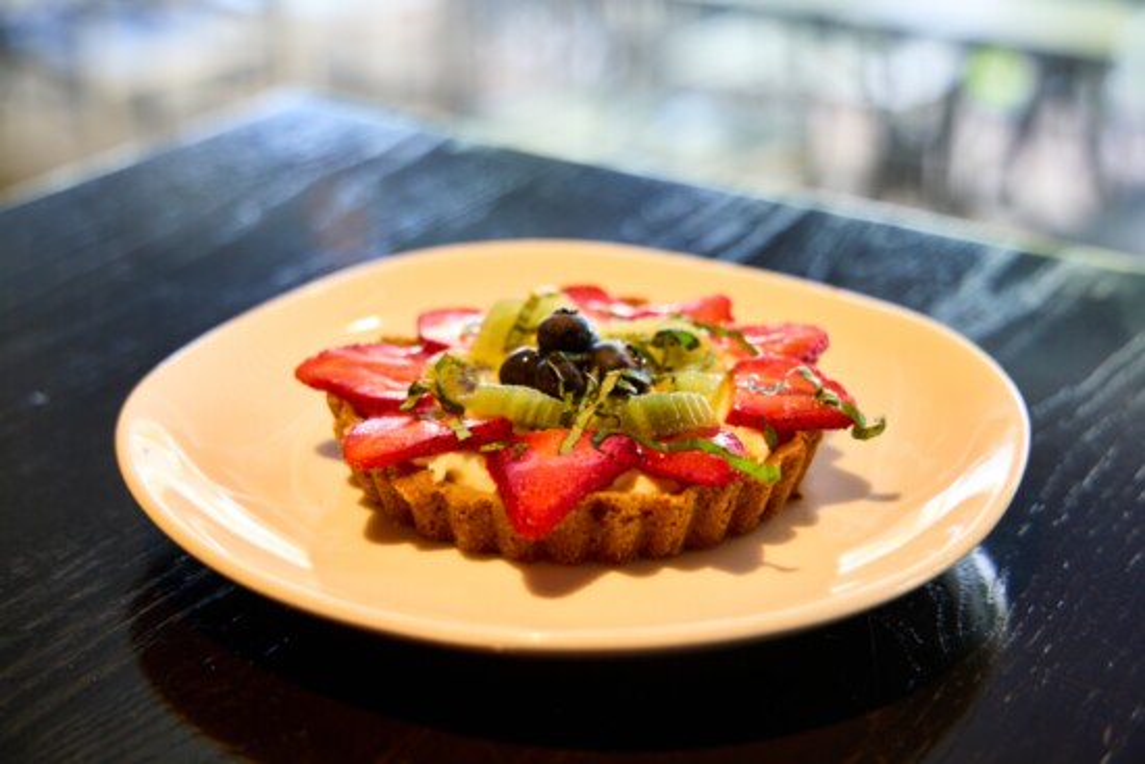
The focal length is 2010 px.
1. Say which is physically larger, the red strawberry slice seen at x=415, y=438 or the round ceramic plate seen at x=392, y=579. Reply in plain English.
When sizing up the round ceramic plate seen at x=392, y=579 and the red strawberry slice seen at x=415, y=438, the larger one is the round ceramic plate.
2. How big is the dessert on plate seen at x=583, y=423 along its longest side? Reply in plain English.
The estimated length of the dessert on plate seen at x=583, y=423 is 12.3 centimeters.
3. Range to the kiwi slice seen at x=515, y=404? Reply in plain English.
The camera is separated from the kiwi slice seen at x=515, y=404 by 45.2 centimeters.
